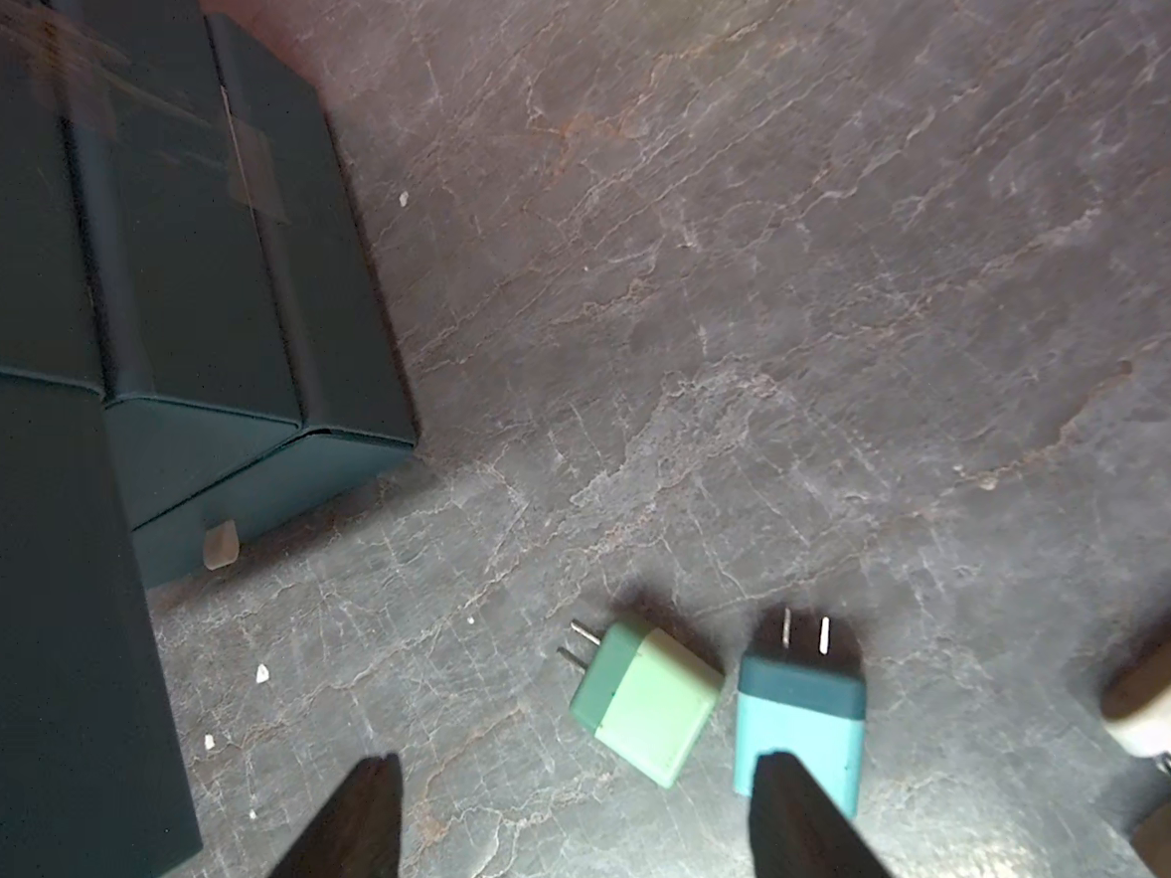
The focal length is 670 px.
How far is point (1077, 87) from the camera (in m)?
0.240
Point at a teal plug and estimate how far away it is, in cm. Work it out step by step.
Location: (799, 703)
Opposite edges: (736, 707), (864, 716)
Size in pixels = sqrt((864 - 736)^2 + (716 - 707)^2) = 128 px
Actual size: about 4.1 cm
Depth = focal length * actual size / size in pixels = 670 * 4.1 / 128 = 21.5 cm
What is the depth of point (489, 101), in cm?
33.6
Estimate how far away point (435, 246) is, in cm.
33.8
